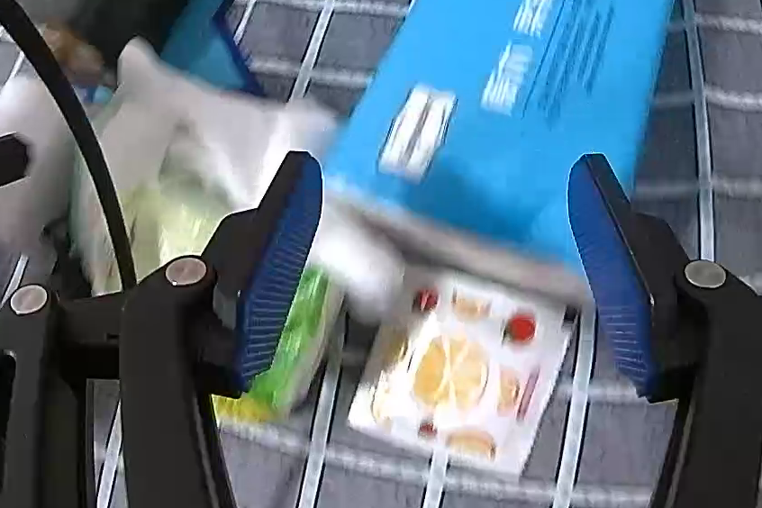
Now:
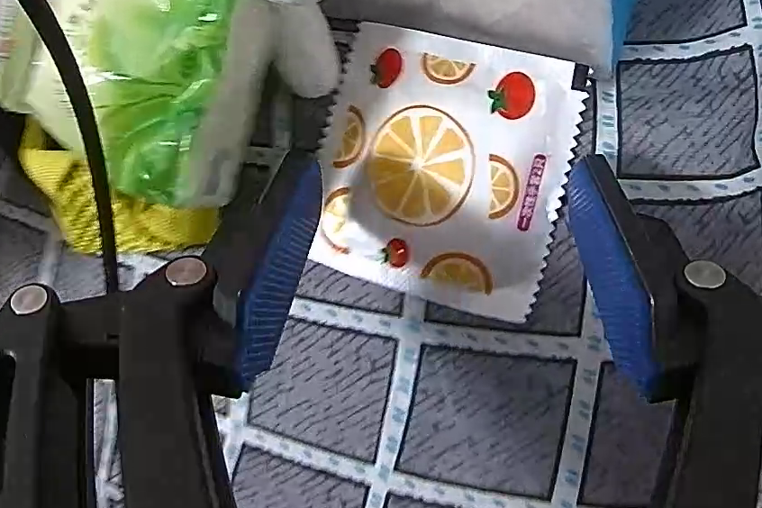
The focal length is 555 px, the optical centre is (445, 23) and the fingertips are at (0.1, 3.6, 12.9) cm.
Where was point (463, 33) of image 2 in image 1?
[484, 277]
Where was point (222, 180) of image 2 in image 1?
[301, 387]
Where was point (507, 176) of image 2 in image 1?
[512, 382]
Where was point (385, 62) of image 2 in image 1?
[424, 297]
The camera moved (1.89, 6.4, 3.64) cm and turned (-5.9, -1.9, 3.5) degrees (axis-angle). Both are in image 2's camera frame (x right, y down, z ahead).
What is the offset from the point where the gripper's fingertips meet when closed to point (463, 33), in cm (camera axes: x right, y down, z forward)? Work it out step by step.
Same point in image 1: (484, 277)
Lens distortion: too large to triangulate
Depth by eye ~ 14.2 cm
Right of the camera = (x - centre x) * depth / focal length = (463 - 445) * 14.2 / 555 = 0.5 cm
Down from the camera = (y - centre y) * depth / focal length = (33 - 23) * 14.2 / 555 = 0.3 cm
Offset = (right, down, depth) - fingertips = (0.5, 0.3, 14.2) - (0.1, 3.6, 12.9) = (0.4, -3.3, 1.3) cm
Is that point where the fingertips would close? no
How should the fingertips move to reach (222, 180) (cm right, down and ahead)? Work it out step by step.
Same point in image 1: (301, 387)
Lens distortion: too large to triangulate
Depth by eye ~ 11.8 cm
Right of the camera ~ -5.2 cm
Down from the camera ~ 3.6 cm
Offset = (right, down, depth) - fingertips = (-5.2, 3.6, 11.8) - (0.1, 3.6, 12.9) = (-5.3, 0.0, -1.1) cm
Is that point where the fingertips would close? no
